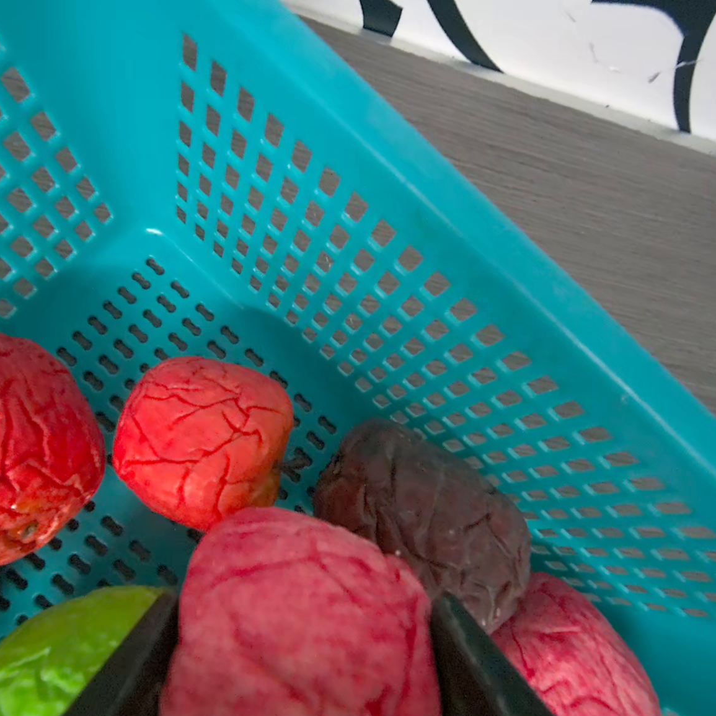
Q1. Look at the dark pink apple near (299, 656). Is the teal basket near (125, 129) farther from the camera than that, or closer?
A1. farther

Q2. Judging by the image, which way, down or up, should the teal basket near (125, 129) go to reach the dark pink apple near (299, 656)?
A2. down

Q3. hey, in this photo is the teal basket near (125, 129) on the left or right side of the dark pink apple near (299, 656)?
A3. left

